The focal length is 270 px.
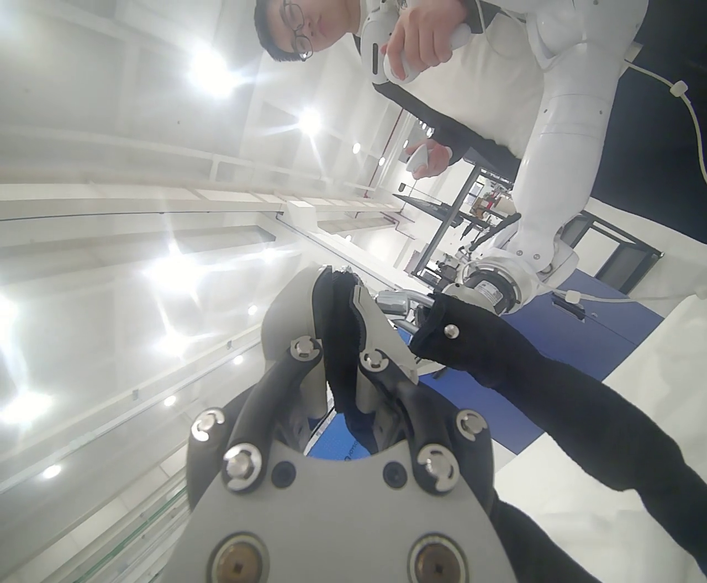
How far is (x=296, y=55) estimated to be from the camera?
595 millimetres

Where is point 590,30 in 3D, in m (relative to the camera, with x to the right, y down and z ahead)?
(0.280, -0.295, 0.253)

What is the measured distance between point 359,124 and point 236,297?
4.89 m

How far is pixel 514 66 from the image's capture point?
414 mm

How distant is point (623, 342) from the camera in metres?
0.75

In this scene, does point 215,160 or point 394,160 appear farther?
point 394,160

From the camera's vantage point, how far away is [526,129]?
496 mm

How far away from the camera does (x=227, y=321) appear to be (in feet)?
16.77

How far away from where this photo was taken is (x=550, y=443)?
0.44 metres

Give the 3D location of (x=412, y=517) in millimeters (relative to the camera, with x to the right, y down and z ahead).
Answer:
(14, 46, 52)

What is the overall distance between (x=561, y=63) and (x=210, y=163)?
5.36 m

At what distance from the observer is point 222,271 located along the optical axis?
15.975 ft

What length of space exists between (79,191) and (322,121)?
4.51 m

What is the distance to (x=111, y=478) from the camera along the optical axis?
3.85m

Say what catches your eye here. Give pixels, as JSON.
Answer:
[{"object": "lock", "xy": [394, 300]}]

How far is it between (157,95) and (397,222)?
5814 millimetres

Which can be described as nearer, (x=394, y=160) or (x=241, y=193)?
(x=241, y=193)

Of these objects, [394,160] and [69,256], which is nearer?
[69,256]
